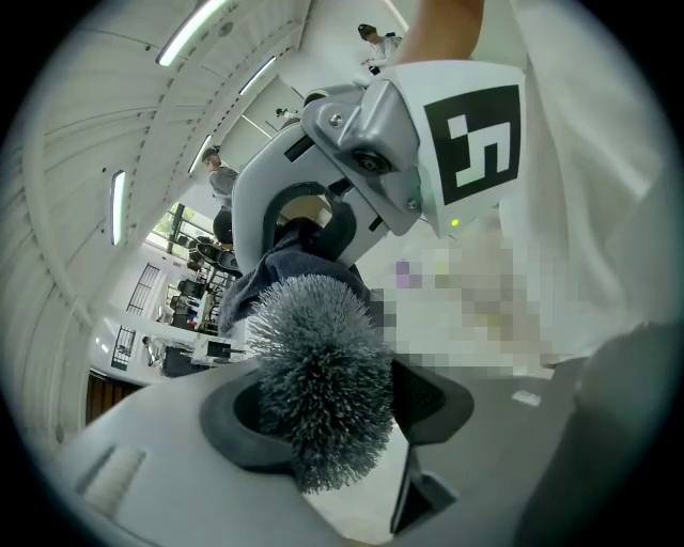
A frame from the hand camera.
Is point (x=244, y=306) in front of point (x=296, y=125), as seen from the camera?
No.
Point (x=244, y=306) from point (x=296, y=125), distance?
Approx. 106mm.
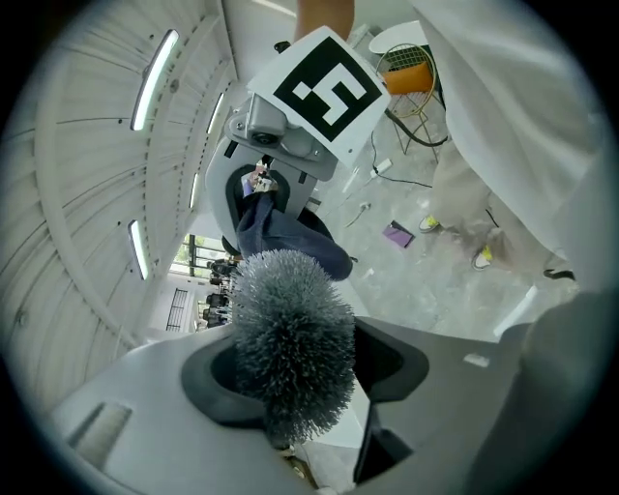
Is point (x=344, y=127) in front of point (x=414, y=166), as seen from the camera?
Yes.
Point (x=414, y=166) from point (x=365, y=160), distance?
Approx. 661mm.
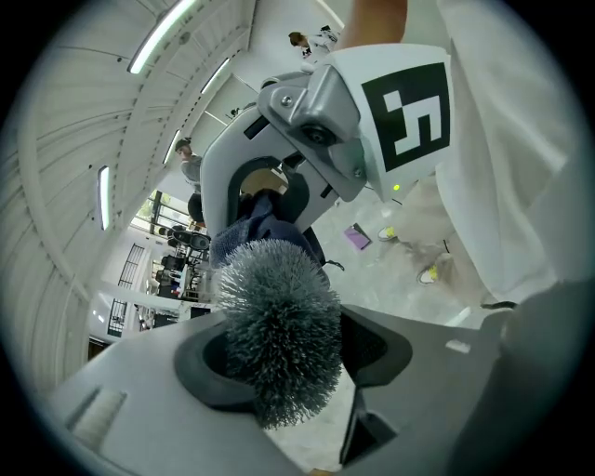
Is the toilet brush at (x=279, y=310) in front of point (x=387, y=241), as seen from the camera?
Yes.
The toilet brush at (x=279, y=310) from point (x=238, y=271), distance?
Approx. 26mm.
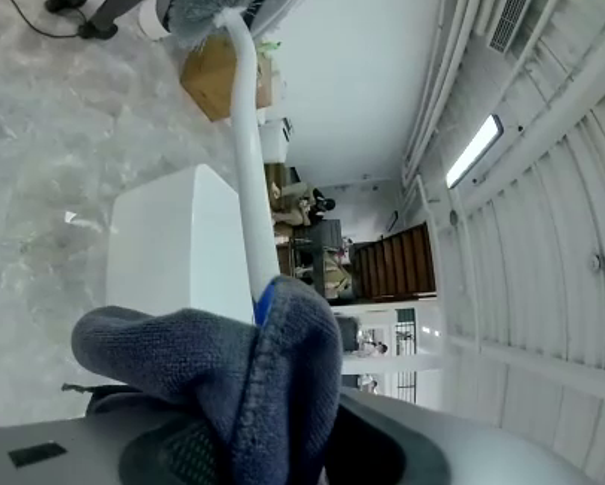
Is point (x=352, y=88) in front of the blue cloth at (x=243, y=382), as seen from the camera?
No.
The blue cloth at (x=243, y=382) from point (x=195, y=245), distance?
Approx. 908mm.
